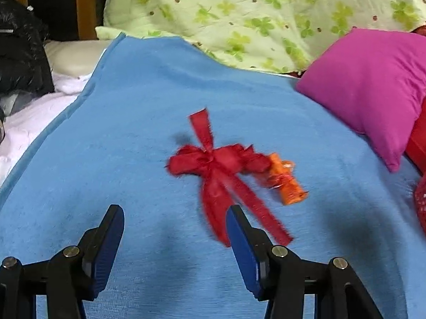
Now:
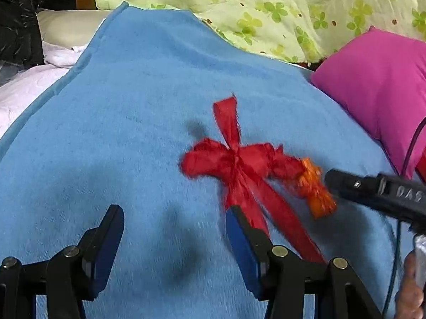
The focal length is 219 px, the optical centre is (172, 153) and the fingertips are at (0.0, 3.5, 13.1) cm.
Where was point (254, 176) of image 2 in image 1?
[227, 172]
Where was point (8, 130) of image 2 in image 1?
[28, 148]
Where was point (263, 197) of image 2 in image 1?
[236, 189]
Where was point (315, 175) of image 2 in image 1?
[284, 167]
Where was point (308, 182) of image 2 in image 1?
[276, 174]
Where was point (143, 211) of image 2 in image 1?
[138, 209]
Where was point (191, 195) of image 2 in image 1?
[176, 190]
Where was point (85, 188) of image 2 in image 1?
[90, 193]
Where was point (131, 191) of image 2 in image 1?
[128, 192]
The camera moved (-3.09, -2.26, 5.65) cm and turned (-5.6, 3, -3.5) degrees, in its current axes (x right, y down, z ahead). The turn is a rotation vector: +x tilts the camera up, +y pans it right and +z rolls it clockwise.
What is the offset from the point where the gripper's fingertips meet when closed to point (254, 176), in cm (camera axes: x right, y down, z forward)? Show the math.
Match in image 1: (227, 172)
Lens distortion: too large to triangulate
Depth ≈ 20.4 cm
Right of the camera ≈ 8.0 cm
Down from the camera ≈ 2.3 cm
From the fingertips = (right, down, depth) − fingertips = (8.0, 2.3, 20.4) − (0.0, 3.5, 13.1) = (8.0, -1.2, 7.3) cm
Is that point where the fingertips would close? no
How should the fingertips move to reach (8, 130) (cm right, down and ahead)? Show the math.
Match in image 1: (28, 148)
Lens distortion: too large to triangulate
Depth ≈ 22.9 cm
Right of the camera ≈ -21.9 cm
Down from the camera ≈ -3.1 cm
From the fingertips = (right, down, depth) − fingertips = (-21.9, -3.1, 22.9) − (0.0, 3.5, 13.1) = (-21.9, -6.6, 9.8) cm
Is that point where the fingertips would close? no
